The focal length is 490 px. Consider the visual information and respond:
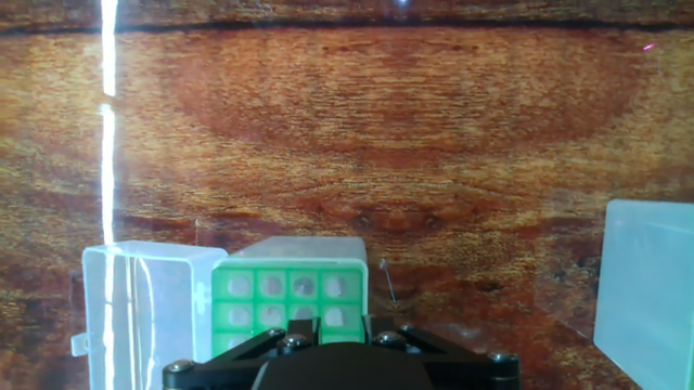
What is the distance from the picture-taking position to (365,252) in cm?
38.3

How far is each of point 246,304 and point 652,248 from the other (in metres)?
0.256

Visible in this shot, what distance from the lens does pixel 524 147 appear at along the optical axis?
390 mm

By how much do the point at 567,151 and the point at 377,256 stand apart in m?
0.172

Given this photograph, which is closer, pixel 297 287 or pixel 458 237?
pixel 297 287

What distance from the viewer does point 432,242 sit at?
39.6 centimetres

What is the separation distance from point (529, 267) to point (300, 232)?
7.33 inches

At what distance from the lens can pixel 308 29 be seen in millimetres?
394

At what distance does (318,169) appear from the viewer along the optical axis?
39.8cm

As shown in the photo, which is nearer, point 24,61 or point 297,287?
point 297,287

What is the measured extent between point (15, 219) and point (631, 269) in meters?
0.480

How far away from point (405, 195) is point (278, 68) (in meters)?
0.145

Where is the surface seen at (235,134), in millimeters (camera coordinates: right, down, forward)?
(-93, -45, 399)

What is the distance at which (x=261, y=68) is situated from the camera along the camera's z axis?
396 mm

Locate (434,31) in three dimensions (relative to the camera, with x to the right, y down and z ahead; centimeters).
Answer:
(6.7, -12.6, 39.0)

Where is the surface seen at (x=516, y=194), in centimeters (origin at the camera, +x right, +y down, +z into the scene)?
(13.3, 0.3, 39.2)

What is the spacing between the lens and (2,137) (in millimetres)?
408

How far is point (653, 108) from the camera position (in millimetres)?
385

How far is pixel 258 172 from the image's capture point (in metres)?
0.400

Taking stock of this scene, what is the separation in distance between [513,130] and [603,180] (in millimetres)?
81

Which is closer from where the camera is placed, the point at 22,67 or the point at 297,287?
the point at 297,287
